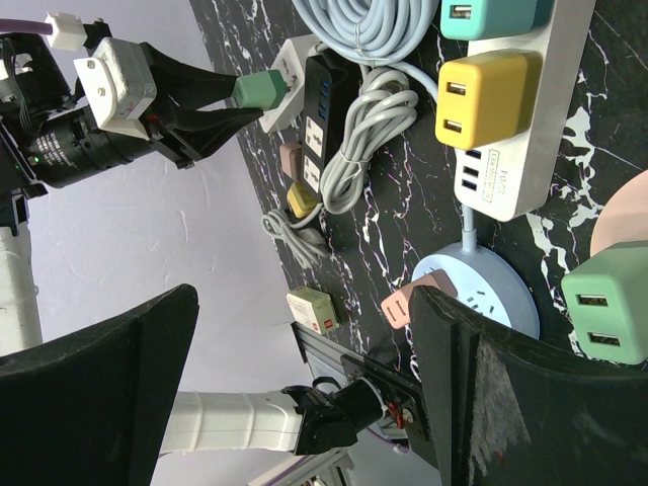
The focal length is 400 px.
Query: Would the green plug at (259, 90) need a longer hook than the yellow adapter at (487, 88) to pull it in to the camera?
1: yes
2: no
Result: 1
Query: To reach the green plug starting at the yellow adapter, which would be the wrong way to move in the image, right or left?
1: left
2: right
Result: 2
Query: If the yellow adapter rolls and bumps the green plug, does the green plug get pushed left or right as the camera sees it?
1: left
2: right
Result: 1
